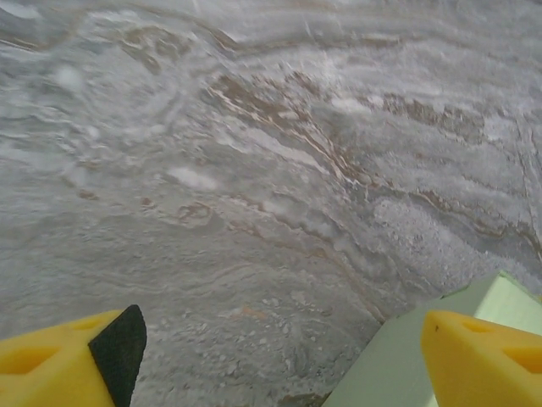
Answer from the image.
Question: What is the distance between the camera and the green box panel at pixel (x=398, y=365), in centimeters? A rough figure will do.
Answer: Around 15 centimeters.

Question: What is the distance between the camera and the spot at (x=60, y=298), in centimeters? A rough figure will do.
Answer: Around 17 centimeters.

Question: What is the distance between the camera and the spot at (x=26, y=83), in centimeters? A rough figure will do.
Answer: Around 22 centimeters.

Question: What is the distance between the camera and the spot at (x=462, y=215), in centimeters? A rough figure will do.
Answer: Around 28 centimeters.

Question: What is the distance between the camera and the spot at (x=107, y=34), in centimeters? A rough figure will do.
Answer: Around 25 centimeters.

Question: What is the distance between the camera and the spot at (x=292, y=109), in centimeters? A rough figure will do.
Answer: Around 27 centimeters.

